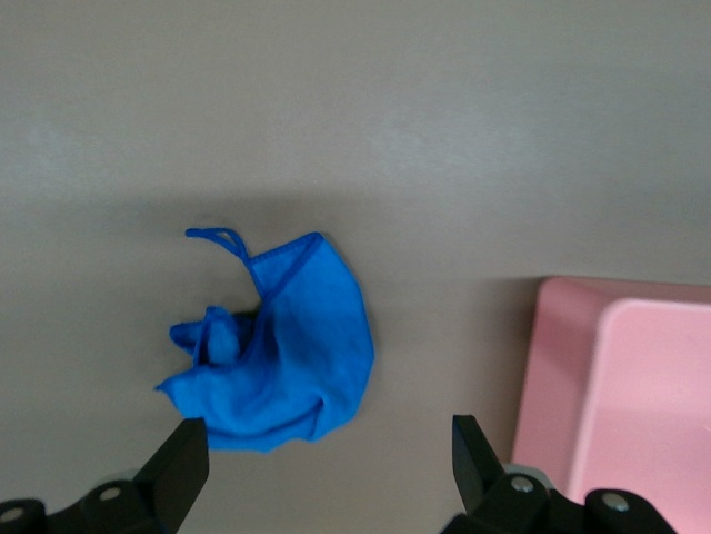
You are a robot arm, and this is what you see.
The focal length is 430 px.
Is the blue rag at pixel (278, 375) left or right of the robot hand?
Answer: Left
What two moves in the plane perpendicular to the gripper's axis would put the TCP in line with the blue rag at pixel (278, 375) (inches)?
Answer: Left by 1.7 inches, then down by 1.1 inches
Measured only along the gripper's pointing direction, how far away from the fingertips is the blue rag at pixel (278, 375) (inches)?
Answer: 5.0 inches
